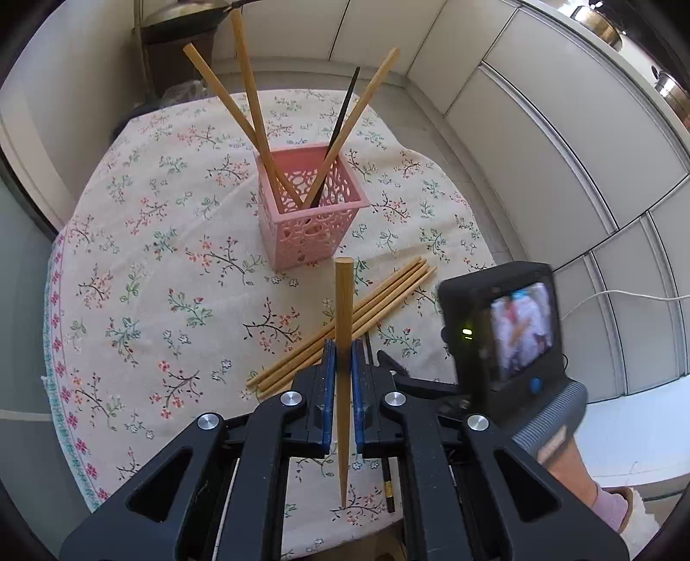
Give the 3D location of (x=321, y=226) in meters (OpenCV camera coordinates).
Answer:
(-0.020, -0.046, 0.217)

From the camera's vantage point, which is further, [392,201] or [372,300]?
[392,201]

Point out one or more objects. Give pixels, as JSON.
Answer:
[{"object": "pink basket", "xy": [310, 224]}]

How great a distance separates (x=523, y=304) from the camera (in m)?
0.12

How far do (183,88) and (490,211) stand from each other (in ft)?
3.47

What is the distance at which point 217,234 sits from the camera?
0.863 ft

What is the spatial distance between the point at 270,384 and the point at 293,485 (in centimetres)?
10.2

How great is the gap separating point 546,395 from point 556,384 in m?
0.01

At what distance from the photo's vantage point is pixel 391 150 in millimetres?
382

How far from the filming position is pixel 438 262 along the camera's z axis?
332mm

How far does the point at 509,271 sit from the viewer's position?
0.423 ft

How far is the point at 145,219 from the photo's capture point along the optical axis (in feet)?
0.80

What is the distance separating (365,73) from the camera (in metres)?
0.99

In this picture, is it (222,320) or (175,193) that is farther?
(175,193)

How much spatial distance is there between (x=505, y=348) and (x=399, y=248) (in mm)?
215

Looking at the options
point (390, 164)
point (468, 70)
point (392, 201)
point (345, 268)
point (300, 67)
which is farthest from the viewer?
point (300, 67)

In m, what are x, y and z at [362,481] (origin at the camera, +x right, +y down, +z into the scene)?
(0.017, 0.194, 0.205)

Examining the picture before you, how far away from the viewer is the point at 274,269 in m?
0.26
